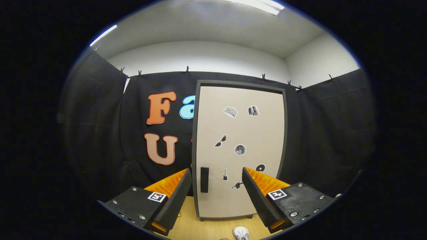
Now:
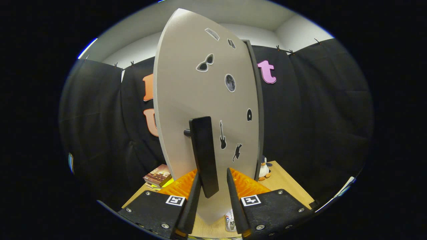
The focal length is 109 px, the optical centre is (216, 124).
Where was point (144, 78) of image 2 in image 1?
[150, 97]
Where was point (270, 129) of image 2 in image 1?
hidden
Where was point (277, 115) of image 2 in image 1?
hidden
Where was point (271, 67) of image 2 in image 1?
hidden
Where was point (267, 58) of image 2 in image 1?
hidden
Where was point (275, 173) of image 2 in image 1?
hidden
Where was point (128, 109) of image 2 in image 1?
[129, 125]
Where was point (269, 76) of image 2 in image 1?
hidden
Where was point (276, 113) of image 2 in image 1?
hidden
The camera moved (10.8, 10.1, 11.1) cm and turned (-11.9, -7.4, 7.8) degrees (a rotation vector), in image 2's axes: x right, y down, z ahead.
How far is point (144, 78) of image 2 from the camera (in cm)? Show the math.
In image 1: (150, 97)
Lens distortion: too large to triangulate
Estimated depth ≈ 70.9 cm
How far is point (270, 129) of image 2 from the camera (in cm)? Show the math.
In image 1: hidden, so can't triangulate
Estimated depth ≈ 98.4 cm
